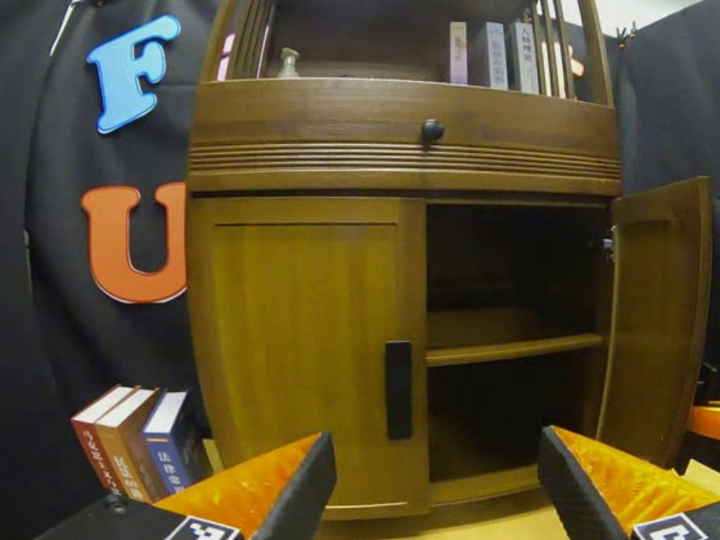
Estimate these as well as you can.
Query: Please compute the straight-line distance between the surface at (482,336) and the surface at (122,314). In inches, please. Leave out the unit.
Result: 31.0
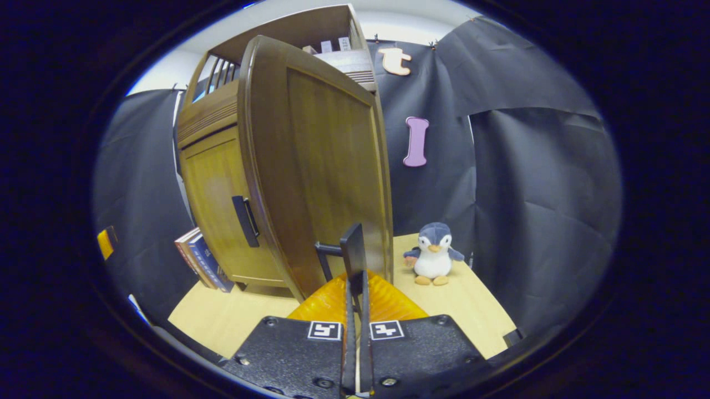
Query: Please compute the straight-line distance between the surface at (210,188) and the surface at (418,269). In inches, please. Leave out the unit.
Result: 26.6
